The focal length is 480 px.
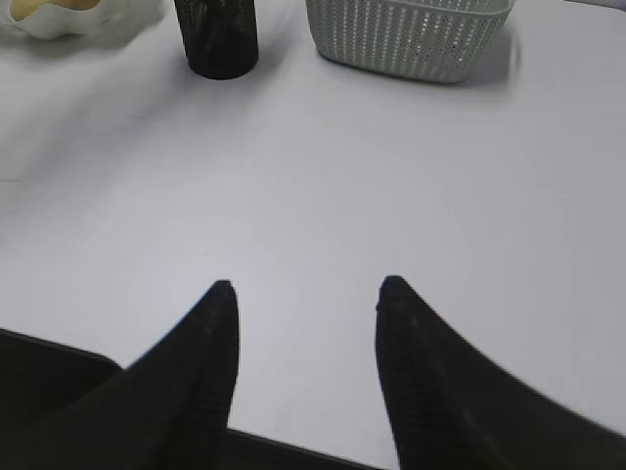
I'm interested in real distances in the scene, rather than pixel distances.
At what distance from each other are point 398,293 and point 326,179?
31.1 centimetres

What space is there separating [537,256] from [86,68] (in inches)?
18.08

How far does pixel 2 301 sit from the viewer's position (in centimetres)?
34.6

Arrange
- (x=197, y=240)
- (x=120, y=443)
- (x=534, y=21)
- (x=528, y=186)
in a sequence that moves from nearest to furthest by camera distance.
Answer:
(x=120, y=443) < (x=197, y=240) < (x=528, y=186) < (x=534, y=21)

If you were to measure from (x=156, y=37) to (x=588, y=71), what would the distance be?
1.514 ft

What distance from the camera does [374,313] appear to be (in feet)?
1.13

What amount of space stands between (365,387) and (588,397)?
0.15 m

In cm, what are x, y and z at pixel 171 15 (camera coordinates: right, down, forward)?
(-16.2, -22.9, 54.7)

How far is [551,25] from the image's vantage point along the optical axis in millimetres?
554

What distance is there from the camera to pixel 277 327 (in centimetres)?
33.8

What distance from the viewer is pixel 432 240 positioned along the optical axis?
0.38m

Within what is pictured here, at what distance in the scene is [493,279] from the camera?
364 millimetres

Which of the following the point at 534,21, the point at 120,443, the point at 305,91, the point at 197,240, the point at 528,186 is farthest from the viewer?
the point at 534,21

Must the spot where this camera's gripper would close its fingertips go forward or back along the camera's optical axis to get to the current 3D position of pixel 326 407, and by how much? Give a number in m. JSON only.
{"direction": "forward", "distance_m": 0.188}

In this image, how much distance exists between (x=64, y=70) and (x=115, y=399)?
50.7 centimetres

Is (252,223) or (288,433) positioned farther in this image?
(252,223)

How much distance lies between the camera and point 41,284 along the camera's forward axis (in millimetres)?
354

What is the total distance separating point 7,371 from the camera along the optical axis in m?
0.32

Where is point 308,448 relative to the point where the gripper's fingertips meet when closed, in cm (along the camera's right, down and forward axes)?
(-0.3, 11.6, 17.5)

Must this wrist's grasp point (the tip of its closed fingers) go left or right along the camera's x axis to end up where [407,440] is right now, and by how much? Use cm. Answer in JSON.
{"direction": "right", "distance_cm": 2.0}

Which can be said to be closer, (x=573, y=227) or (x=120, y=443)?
(x=120, y=443)

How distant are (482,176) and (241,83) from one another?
9.88 inches

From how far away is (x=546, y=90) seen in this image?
19.27 inches

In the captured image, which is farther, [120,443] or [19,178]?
[19,178]

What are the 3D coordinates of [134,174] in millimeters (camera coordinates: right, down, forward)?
(-155, -36, 413)

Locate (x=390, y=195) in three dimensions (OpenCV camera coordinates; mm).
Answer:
(64, -19, 408)

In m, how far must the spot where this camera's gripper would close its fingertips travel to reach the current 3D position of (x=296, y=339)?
0.22
